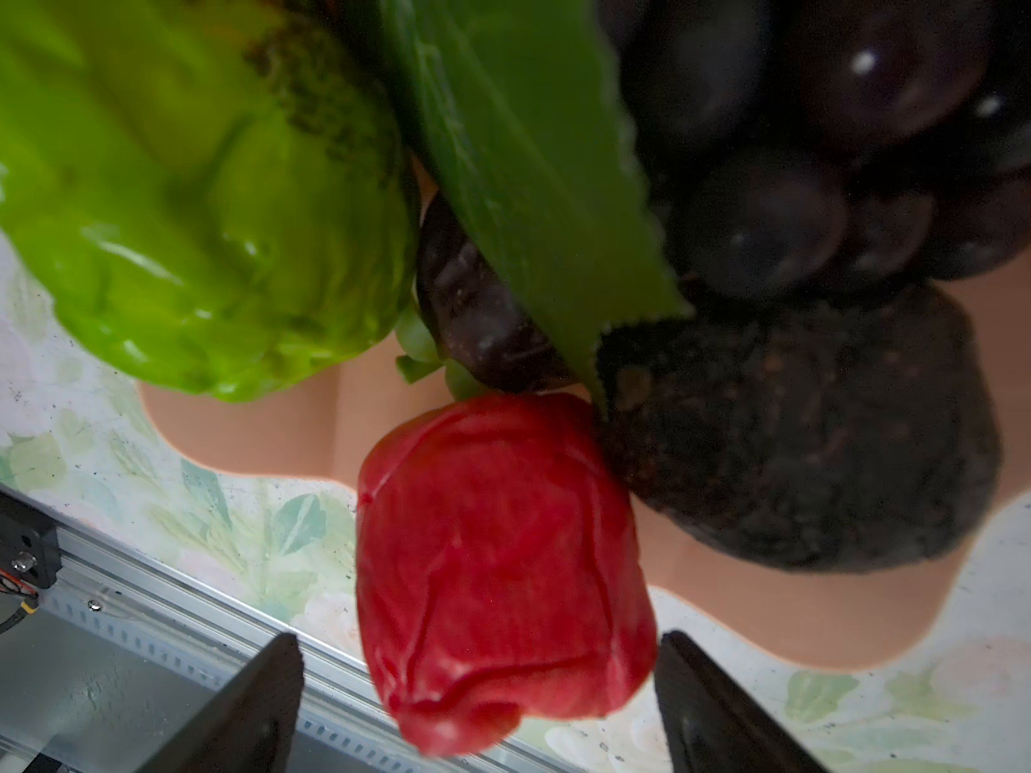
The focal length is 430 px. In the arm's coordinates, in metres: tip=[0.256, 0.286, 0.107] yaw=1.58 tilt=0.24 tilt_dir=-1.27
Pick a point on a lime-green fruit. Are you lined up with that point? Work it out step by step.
Lime-green fruit: pixel (183, 151)
Where the gripper would land: (527, 420)
Error right in the picture ≈ -0.032 m
Error up in the picture ≈ 0.090 m
Picture right, in the arm's axes = (cos(yaw), sin(yaw)) = (cos(1.58), sin(1.58)) = (-0.009, 1.000)
Picture up, in the arm's axes = (-sin(yaw), cos(yaw)) = (-1.000, -0.009)
Move = error right × picture right + error up × picture up = -0.032 × (-0.009, 1.000) + 0.090 × (-1.000, -0.009) = (-0.090, -0.033) m
Target = tip + move = (0.256, 0.286) + (-0.090, -0.033) = (0.166, 0.253) m
Distance to move = √((-0.090)² + (-0.033)²) = 0.096 m
Lined up (within 0.02 m)? 0.096 ≥ 0.02, so no
